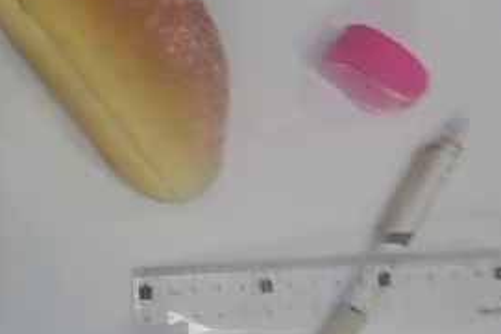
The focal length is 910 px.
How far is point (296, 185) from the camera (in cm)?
37.9
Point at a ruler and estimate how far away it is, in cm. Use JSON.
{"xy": [402, 286], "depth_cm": 38.8}
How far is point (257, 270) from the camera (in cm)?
37.4
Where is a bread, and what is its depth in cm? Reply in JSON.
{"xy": [106, 23], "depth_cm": 30.1}
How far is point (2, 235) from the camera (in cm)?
35.3
